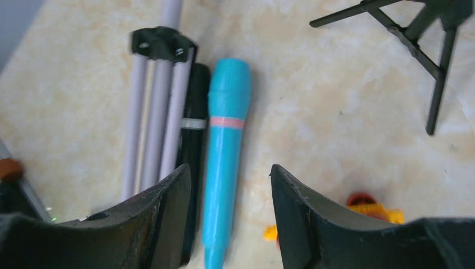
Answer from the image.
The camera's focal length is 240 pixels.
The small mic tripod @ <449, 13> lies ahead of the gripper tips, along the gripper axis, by 3 in.
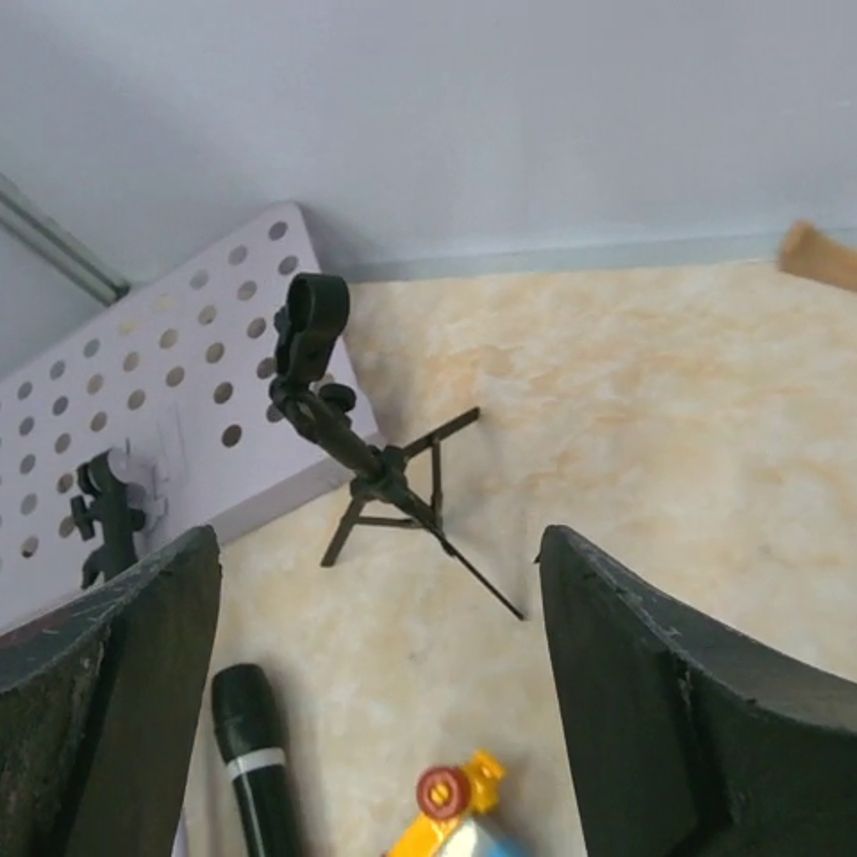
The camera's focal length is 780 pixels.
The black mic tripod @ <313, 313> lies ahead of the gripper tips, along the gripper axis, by 7 in.
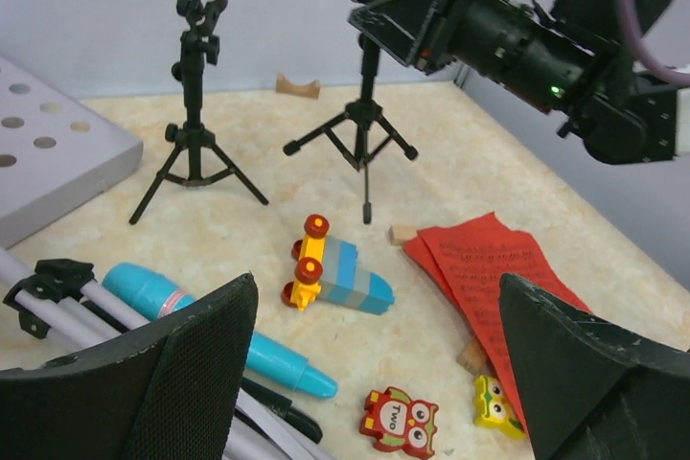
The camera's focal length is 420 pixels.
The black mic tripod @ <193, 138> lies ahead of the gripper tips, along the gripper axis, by 12 in.
